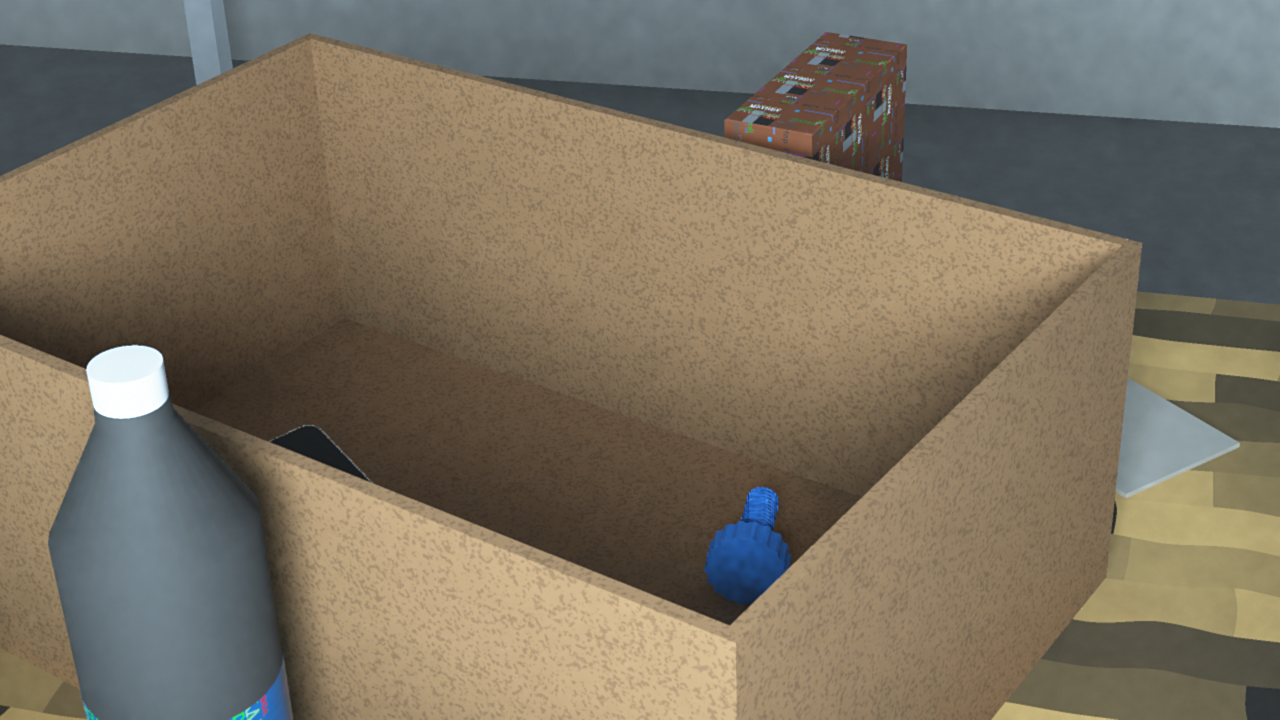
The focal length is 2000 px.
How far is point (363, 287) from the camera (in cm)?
143.7
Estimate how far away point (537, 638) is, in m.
0.853
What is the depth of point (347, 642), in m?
0.939
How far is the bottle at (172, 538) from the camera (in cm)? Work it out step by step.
Physical span ≈ 8.6 cm
Edge pixels: (51, 557), (262, 524)
Span in the image = √((262 - 51)² + (557 - 524)²) = 214 px
Depth = focal length × physical span / span in the image = 2000 × 8.6 / 214 = 80.4 cm
